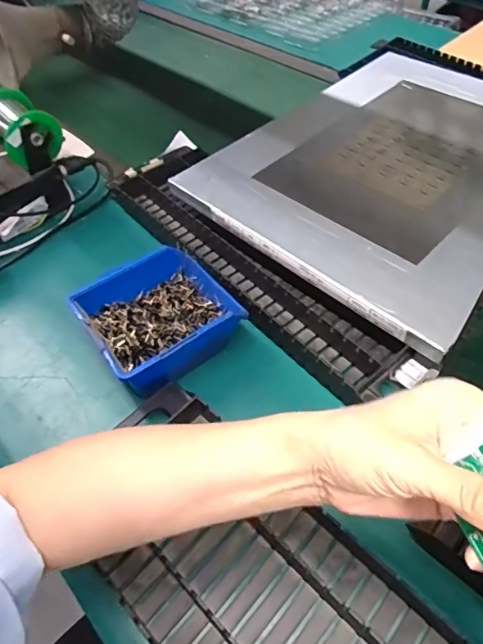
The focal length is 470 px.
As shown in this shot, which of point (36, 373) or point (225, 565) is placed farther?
point (36, 373)

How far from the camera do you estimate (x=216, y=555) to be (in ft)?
1.187

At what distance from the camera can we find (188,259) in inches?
19.66

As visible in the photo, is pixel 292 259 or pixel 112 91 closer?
pixel 292 259

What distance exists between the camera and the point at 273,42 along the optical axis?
0.951m

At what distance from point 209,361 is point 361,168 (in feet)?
0.999

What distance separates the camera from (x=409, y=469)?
0.667 feet

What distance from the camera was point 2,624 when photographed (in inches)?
9.76

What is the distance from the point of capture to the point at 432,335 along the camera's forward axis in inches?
16.19

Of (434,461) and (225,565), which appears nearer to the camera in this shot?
(434,461)

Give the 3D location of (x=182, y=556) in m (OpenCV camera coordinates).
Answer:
(-0.043, 0.173, 0.360)

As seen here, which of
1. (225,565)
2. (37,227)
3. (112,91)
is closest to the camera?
(225,565)

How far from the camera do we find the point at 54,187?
60.1cm

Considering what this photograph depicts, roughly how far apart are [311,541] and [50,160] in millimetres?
519

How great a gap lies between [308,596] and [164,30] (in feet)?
3.458

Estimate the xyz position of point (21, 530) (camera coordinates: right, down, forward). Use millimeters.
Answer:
(-119, 113, 265)

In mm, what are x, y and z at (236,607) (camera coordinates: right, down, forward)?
(-3, 198, 341)

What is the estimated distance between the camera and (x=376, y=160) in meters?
0.574

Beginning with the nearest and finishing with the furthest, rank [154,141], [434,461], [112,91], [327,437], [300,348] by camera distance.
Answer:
[434,461], [327,437], [300,348], [154,141], [112,91]

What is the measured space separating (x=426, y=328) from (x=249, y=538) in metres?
0.226

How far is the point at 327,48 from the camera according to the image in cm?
92.3

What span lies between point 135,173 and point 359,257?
349 millimetres

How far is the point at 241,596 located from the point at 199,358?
19.7 cm
